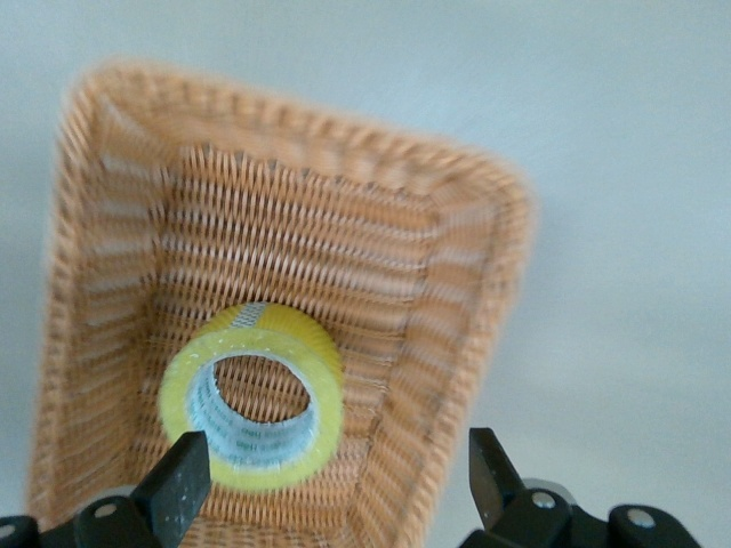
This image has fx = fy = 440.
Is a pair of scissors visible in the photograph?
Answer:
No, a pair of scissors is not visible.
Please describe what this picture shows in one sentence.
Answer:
The picture shows a roll of yellow tape inside a woven wicker basket on a pale surface, with black gripper fingers visible at the lower edge.
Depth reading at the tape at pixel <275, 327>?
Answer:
Maybe 25.3 cm.
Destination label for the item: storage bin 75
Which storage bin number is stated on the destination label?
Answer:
Storage bin 75
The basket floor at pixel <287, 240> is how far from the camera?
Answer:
Close to 28.4 cm.
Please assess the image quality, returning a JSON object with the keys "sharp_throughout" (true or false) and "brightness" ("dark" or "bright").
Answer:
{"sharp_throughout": false, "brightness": "bright"}
